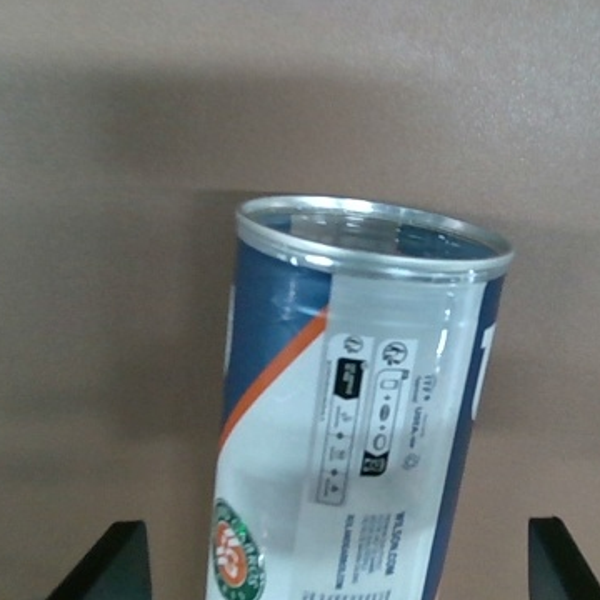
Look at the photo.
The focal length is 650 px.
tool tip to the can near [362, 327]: 6.0 cm
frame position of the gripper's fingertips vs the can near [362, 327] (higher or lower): lower
